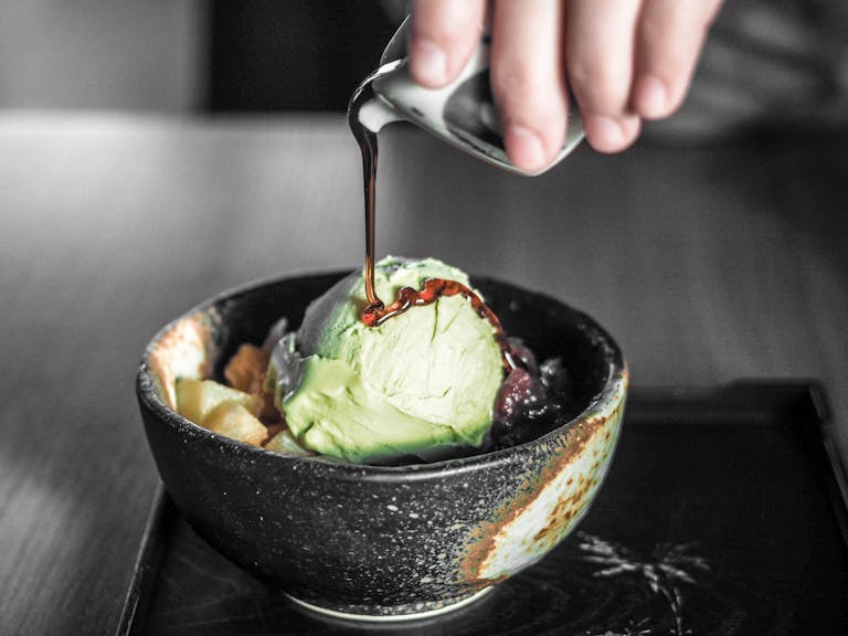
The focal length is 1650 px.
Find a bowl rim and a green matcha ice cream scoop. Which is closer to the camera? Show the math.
Bowl rim: pixel (388, 472), depth ≈ 41.3 cm
Green matcha ice cream scoop: pixel (389, 372), depth ≈ 46.0 cm
Comparison: 41.3 < 46.0
Closer to the camera: bowl rim
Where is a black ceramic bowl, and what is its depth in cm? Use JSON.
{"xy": [382, 504], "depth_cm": 41.4}
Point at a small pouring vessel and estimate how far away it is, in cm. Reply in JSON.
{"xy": [445, 104], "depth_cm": 42.2}
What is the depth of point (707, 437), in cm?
54.1
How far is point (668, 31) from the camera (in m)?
0.385
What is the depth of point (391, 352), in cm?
46.2
